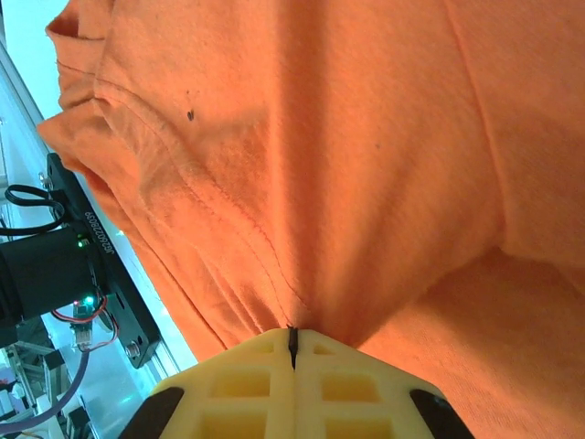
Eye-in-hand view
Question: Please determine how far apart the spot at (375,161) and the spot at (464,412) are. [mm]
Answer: Estimated: 74 millimetres.

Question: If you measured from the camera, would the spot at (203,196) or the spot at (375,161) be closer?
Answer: Pretty sure it's the spot at (375,161).

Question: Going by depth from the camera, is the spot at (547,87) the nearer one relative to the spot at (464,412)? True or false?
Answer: True

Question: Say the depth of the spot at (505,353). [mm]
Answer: Estimated at 86 millimetres.

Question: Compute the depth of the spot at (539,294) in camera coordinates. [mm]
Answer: The spot at (539,294) sits about 79 millimetres away.

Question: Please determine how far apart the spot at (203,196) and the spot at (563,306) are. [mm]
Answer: Somewhere around 111 millimetres.

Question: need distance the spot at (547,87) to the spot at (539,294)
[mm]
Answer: About 44 millimetres, straight-line.

